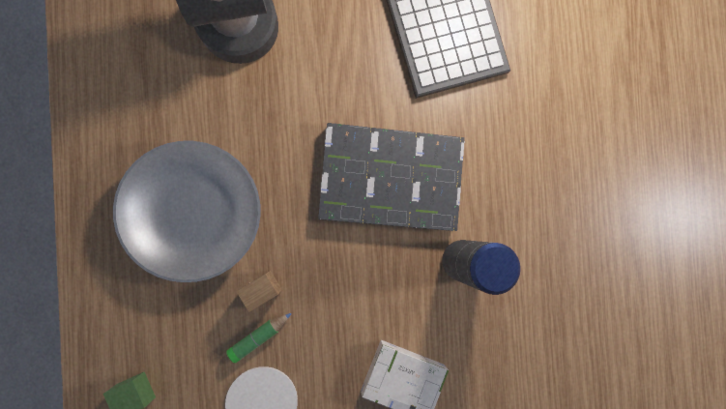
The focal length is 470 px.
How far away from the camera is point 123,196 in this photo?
1.819 feet

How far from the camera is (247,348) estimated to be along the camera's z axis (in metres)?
0.561

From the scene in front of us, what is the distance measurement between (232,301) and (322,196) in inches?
6.66

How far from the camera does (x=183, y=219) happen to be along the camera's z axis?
57.9 centimetres

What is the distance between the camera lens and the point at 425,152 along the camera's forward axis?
58.1 centimetres

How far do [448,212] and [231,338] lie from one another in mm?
308

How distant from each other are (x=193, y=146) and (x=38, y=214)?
0.506 m

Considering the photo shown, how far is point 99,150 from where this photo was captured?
58.1 centimetres

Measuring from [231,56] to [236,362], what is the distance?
14.30 inches

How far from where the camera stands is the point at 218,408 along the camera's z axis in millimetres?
574

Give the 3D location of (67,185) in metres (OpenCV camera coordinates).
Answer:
(-0.350, -0.023, 0.577)

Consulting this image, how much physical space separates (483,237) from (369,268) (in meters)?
0.154

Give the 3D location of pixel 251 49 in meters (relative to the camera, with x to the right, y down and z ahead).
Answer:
(-0.130, -0.182, 0.565)

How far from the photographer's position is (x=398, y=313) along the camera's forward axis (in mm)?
592

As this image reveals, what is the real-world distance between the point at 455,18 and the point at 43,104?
0.785 metres

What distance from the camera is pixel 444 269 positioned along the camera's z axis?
59.2 centimetres

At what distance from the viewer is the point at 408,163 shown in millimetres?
579

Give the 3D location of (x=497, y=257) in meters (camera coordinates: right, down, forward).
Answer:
(0.137, 0.054, 0.467)
